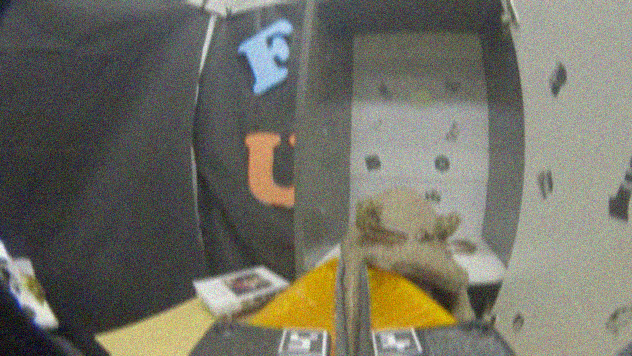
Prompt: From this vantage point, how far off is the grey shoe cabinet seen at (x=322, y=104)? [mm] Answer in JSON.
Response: {"result_mm": 461}

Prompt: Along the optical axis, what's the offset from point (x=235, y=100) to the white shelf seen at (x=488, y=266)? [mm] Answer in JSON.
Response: {"result_mm": -673}

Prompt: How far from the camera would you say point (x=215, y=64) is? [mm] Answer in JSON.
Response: {"result_mm": 1064}

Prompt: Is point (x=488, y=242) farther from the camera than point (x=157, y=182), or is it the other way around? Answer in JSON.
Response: {"result": "point (x=157, y=182)"}

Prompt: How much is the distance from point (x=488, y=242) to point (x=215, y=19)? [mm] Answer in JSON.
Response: {"result_mm": 1563}

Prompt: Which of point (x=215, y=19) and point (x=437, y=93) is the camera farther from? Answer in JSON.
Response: {"result": "point (x=215, y=19)"}

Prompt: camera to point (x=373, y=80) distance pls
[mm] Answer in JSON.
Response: {"result_mm": 630}

